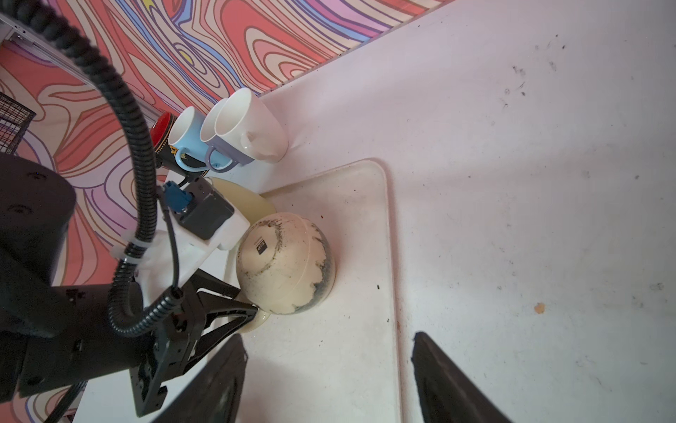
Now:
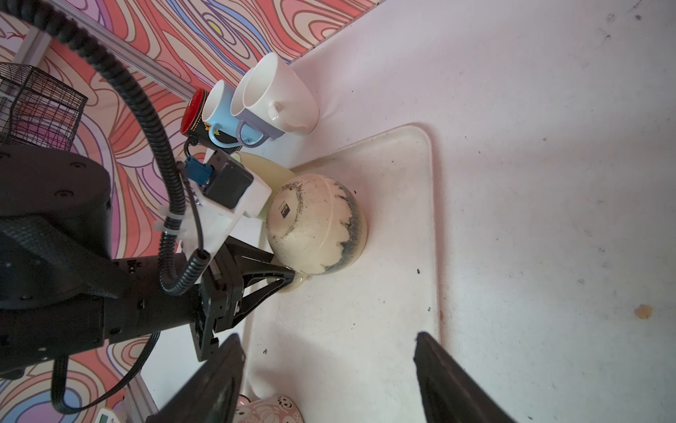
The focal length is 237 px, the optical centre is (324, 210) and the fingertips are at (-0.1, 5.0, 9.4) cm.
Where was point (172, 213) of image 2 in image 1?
[138, 240]
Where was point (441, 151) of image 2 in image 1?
[394, 182]
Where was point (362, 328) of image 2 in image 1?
[329, 343]
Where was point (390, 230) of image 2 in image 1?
[354, 251]
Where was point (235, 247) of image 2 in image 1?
[197, 278]
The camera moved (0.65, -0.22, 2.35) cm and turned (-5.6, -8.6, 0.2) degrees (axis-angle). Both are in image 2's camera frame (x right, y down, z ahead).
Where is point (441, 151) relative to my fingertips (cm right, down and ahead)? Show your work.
Same point in image 1: (394, 182)
Lens distortion: small
Without the rotation = (394, 182) rotated by (5.6, 8.6, -0.2) degrees = (436, 155)
Shift in x = 436 - 441 = -5 px, too small to triangulate
Estimated depth ≈ 23.9 cm
Right of the camera ≈ 11.9 cm
Down from the camera ≈ -5.6 cm
Offset = (right, down, depth) - fingertips = (11.9, -5.6, 23.9) - (-0.1, 5.0, 9.4) = (12.0, -10.6, 14.5) cm
Is that point where the fingertips would close? no
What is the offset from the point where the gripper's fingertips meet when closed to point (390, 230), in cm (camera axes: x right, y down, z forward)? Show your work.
Same point in image 1: (354, 251)
Lens distortion: small
Without the rotation = (354, 251) rotated by (5.6, 8.6, -0.2) degrees = (391, 228)
Shift in y = 228 - 230 = -2 px, too small to triangulate
Estimated depth ≈ 24.9 cm
Right of the camera = (x - centre x) · depth / focal length = (390 - 324) · 24.9 / 237 = 6.9 cm
Down from the camera = (y - centre y) · depth / focal length = (230 - 210) · 24.9 / 237 = 2.1 cm
Offset = (right, down, depth) - fingertips = (6.9, 2.1, 24.9) - (-0.1, 5.0, 9.4) = (7.0, -2.9, 15.5) cm
Is that point where the fingertips would close? no
